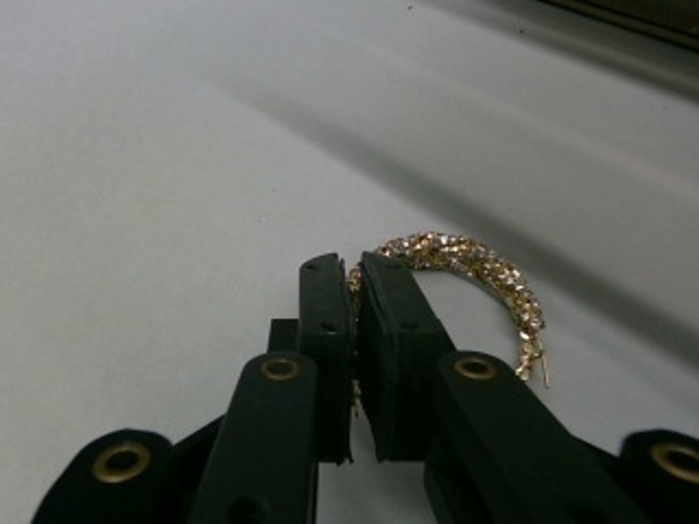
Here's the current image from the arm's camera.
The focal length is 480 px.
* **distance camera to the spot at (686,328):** 0.107 metres
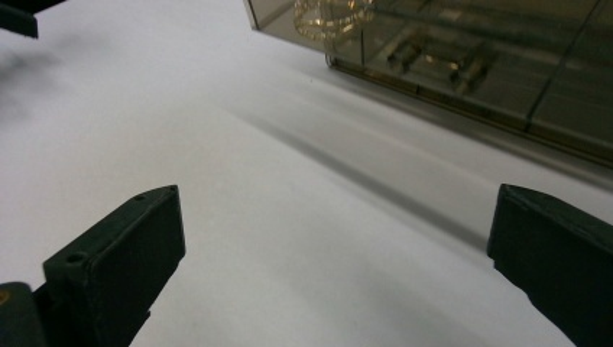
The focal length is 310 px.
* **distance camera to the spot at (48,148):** 0.253 metres
